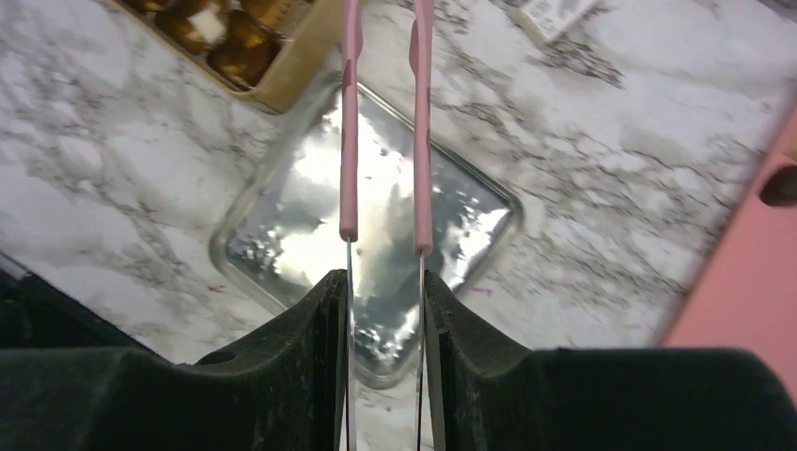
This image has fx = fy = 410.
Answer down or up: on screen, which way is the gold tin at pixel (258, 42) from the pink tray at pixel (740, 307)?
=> up
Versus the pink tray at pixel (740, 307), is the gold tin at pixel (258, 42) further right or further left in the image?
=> left
